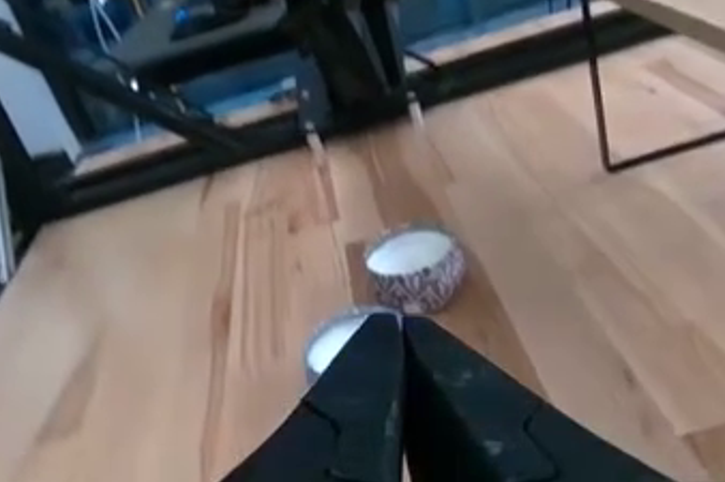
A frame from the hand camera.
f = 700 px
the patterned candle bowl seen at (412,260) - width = 2 inches
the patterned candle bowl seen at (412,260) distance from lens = 17 inches
